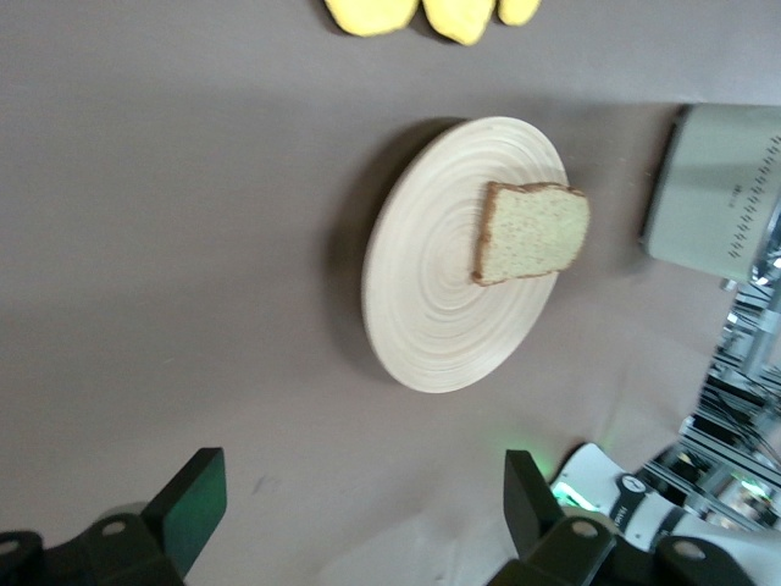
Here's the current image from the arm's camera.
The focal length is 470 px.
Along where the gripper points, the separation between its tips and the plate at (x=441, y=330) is 36.2 centimeters.
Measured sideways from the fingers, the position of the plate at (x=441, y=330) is 6.1 centimeters right.
